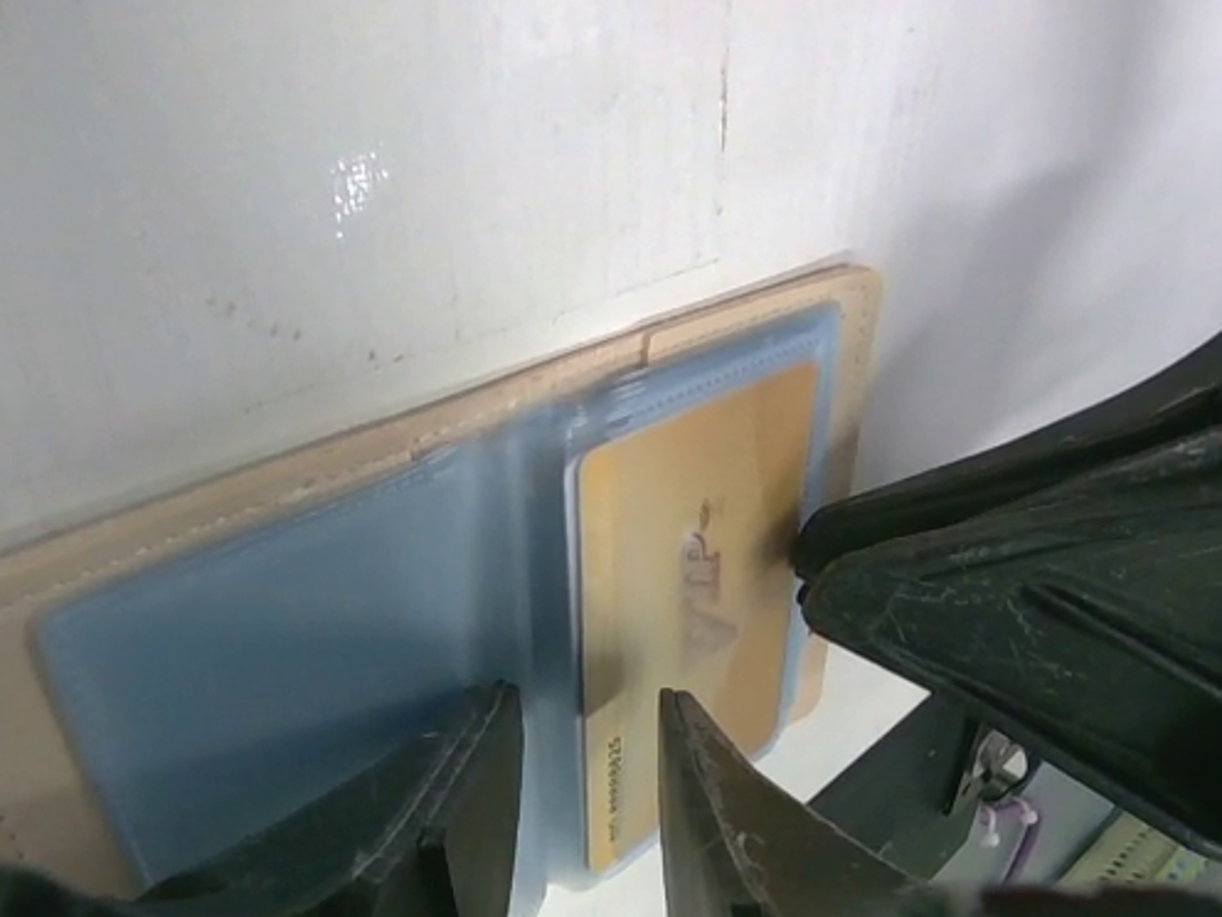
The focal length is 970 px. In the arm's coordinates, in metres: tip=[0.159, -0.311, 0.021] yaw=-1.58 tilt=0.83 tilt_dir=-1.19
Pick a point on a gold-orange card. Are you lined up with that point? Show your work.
Gold-orange card: pixel (695, 612)
Going straight down, the gripper lands at: (558, 680)
Offset right in the picture ~ 0.031 m
Offset up in the picture ~ -0.002 m
Picture right, in the arm's axes = (cos(yaw), sin(yaw)) = (cos(-1.58), sin(-1.58)) = (-0.009, -1.000)
Picture up, in the arm's axes = (-sin(yaw), cos(yaw)) = (1.000, -0.009)
Move = offset right * picture right + offset up * picture up = 0.031 * (-0.009, -1.000) + (-0.002) * (1.000, -0.009) = (-0.002, -0.031) m
Target = tip + move = (0.159, -0.311) + (-0.002, -0.031) = (0.157, -0.342) m
Distance to move = sqrt((-0.002)**2 + (-0.031)**2) = 0.031 m
Lined up (within 0.02 m)? 0.031 >= 0.02, so no
